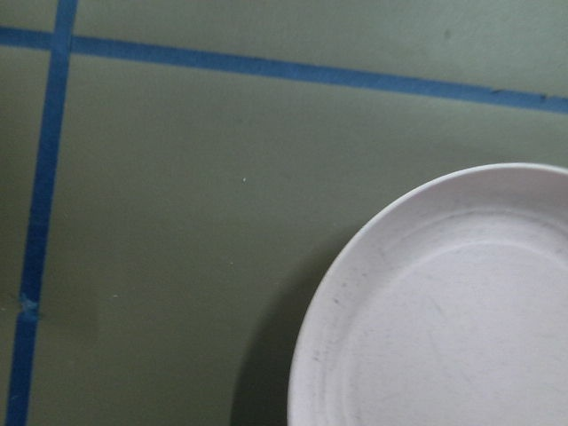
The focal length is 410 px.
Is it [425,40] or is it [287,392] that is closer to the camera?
[287,392]

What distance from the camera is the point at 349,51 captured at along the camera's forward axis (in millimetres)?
228

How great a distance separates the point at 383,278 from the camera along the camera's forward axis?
20.9 centimetres

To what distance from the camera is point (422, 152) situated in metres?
0.229

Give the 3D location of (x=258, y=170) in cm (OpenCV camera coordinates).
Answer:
(-1.4, -2.4, 21.9)

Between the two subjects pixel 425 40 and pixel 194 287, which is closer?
pixel 194 287

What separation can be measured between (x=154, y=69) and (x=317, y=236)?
122 mm

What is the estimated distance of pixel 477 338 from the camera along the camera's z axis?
8.43 inches

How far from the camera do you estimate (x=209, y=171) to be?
21.6 centimetres

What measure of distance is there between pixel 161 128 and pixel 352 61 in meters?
0.110

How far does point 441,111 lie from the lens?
23.2 centimetres

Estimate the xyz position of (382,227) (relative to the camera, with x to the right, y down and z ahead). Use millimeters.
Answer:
(48, 6, 199)

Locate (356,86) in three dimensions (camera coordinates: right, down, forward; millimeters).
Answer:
(40, -71, 228)

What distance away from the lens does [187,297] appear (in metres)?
0.211

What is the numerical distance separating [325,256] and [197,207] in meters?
0.072

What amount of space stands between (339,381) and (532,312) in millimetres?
110

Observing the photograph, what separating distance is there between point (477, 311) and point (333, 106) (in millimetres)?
133

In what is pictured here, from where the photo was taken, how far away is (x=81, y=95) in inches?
8.33

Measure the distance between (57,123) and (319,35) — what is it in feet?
0.477

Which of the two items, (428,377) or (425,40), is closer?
(428,377)

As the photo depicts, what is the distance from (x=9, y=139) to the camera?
8.13 inches
